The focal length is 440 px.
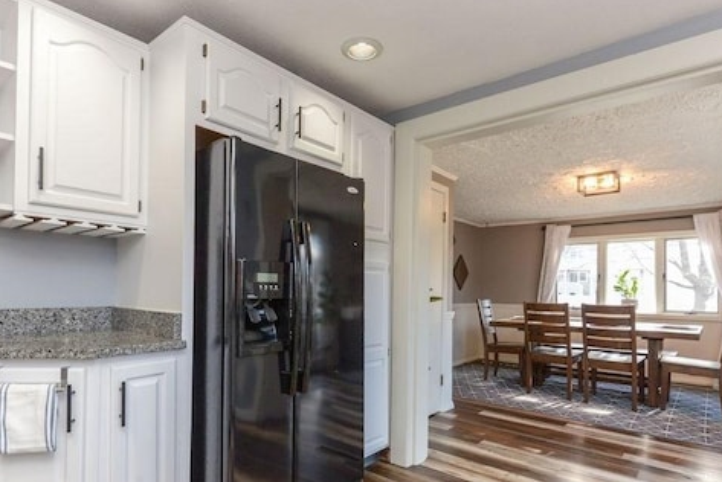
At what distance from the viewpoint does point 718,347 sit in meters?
5.86

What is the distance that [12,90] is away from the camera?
5.07ft

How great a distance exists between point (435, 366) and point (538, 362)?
1669mm

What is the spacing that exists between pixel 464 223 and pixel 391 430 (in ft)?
16.5

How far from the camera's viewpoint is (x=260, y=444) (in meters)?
1.73

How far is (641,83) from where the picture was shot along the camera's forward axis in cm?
217

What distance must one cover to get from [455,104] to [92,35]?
1.91 metres

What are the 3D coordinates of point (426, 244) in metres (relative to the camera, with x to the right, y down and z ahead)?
(0.42, 0.03, 2.94)

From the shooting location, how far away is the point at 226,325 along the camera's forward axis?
1684 millimetres

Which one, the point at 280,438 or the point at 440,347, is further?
the point at 440,347

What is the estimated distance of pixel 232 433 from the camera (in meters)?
1.64

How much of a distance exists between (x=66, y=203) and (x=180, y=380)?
0.80 m

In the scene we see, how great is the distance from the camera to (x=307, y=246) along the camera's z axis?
193 centimetres

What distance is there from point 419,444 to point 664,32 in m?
2.52

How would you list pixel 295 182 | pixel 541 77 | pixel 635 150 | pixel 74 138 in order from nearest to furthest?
pixel 74 138, pixel 295 182, pixel 541 77, pixel 635 150

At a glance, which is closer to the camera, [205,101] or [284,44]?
[205,101]

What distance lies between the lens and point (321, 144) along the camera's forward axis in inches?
93.7

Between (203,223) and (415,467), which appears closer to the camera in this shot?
(203,223)

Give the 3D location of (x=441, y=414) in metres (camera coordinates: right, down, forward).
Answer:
(0.72, 1.57, 3.97)

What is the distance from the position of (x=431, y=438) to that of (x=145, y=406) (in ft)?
7.89

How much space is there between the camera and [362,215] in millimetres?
2394

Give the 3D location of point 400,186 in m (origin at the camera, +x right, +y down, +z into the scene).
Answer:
(0.24, -0.34, 2.92)

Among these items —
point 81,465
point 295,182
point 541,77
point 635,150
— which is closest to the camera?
point 81,465
